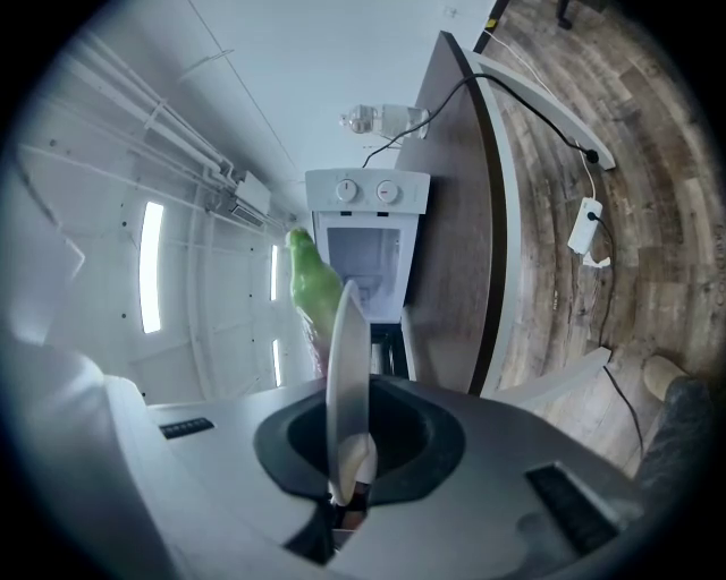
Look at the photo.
**Question:** Which of these is closer to the viewer: point (266, 365) or the eggplant at (309, 283)?
**Answer:** eggplant at (309, 283)

**Question:** So how far away from us is point (382, 342) in this picture? (in m) Just the number.
**Answer:** 0.49

**Question:** Can you see whether point (268, 400) or point (221, 202) is farther from the camera?
**Answer:** point (221, 202)

**Question:** Is distance camera to point (267, 360) smaller than 9 m?
**Answer:** Yes

**Question:** Estimate the camera's range to point (248, 272). (in m) Just the number.
**Answer:** 3.37

**Question:** Tell me the distance between the camera and point (393, 363). (in m) Just the number.
**Answer:** 0.44

